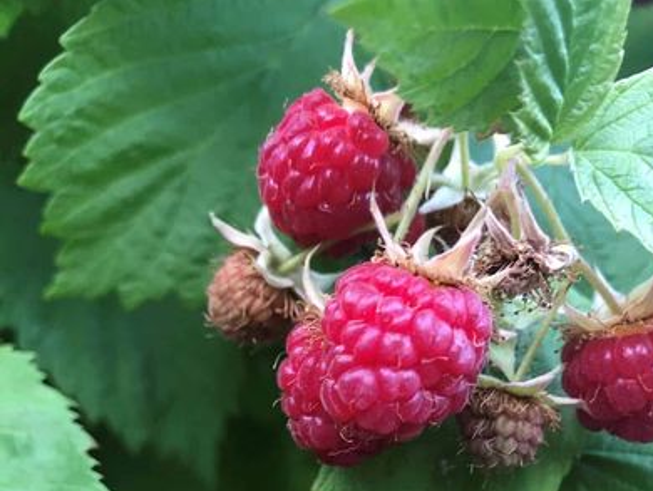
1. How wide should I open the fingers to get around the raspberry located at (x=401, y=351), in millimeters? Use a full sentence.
The raspberry located at (x=401, y=351) has a width of 19 mm.
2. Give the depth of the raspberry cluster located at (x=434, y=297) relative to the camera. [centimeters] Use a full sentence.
Measured from the camera, the raspberry cluster located at (x=434, y=297) is 19.0 cm away.
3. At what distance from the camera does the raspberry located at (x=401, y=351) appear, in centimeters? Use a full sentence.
The distance between the lens and the raspberry located at (x=401, y=351) is 18.7 cm.
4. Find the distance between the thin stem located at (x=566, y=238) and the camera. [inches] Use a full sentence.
The thin stem located at (x=566, y=238) appears at a camera distance of 8.0 in.
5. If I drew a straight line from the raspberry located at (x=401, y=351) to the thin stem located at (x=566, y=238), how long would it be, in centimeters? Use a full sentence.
In the real scene, the raspberry located at (x=401, y=351) and the thin stem located at (x=566, y=238) are separated by 2.9 cm, point to point.
